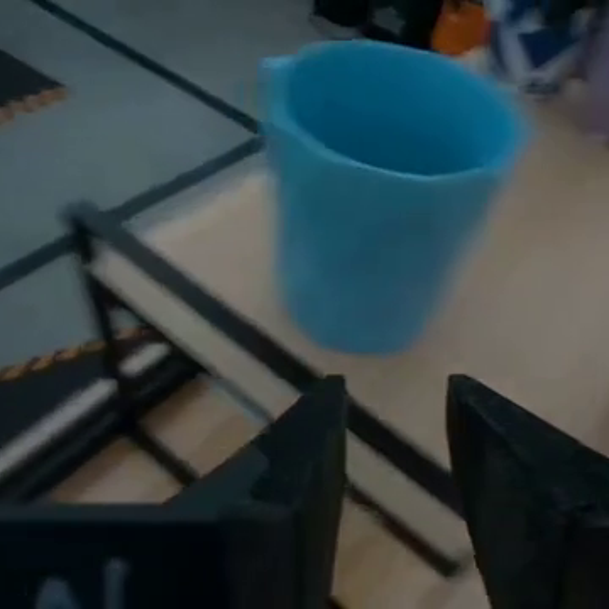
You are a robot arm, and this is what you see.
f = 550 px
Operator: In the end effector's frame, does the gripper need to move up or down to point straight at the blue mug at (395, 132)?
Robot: up
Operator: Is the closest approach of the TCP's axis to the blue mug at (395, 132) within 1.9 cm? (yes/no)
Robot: no
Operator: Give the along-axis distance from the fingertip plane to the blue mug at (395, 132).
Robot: 14.1 cm
